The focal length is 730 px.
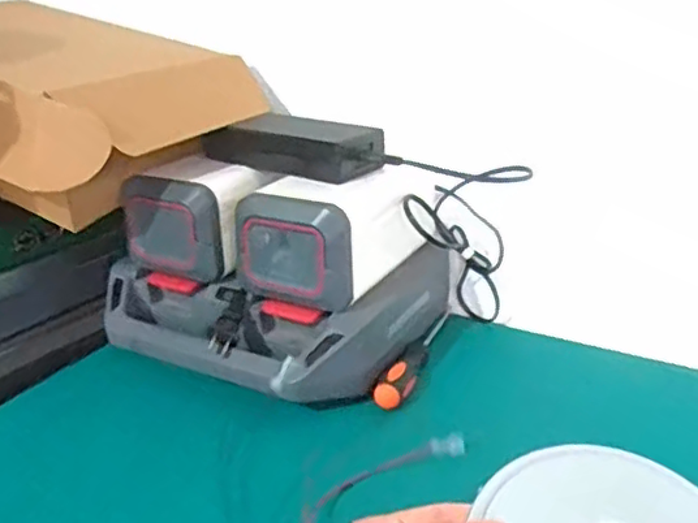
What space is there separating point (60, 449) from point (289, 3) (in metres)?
1.208

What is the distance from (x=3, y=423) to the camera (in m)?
0.595

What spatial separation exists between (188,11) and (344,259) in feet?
3.642

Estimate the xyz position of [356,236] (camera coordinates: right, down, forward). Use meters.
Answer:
(0.006, -0.021, 0.593)

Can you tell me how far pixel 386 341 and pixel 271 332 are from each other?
104mm

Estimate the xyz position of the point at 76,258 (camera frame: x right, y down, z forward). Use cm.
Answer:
(-28.2, -0.3, 74.3)

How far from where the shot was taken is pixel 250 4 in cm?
155.1

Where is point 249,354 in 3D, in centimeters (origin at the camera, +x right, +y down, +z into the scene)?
(-8.7, 8.2, 63.6)

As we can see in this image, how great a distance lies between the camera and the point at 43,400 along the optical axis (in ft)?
2.041

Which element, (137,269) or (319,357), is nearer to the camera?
(319,357)

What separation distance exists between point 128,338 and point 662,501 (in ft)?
1.568

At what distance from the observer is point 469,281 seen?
0.753m

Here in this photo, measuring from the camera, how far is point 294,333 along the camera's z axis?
0.647 metres

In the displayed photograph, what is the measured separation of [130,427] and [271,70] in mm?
1122

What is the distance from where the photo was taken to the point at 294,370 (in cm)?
58.4

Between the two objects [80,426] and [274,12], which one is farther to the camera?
[274,12]

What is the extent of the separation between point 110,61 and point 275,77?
0.919 metres

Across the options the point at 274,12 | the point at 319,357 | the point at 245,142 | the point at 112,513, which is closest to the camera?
the point at 319,357

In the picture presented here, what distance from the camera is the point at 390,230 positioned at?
2.133ft

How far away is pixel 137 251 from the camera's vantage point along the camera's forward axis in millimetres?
684

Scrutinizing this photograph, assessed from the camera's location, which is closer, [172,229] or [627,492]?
[627,492]

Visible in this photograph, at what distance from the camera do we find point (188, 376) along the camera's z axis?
27.15 inches

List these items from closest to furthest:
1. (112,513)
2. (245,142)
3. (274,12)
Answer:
1. (112,513)
2. (245,142)
3. (274,12)
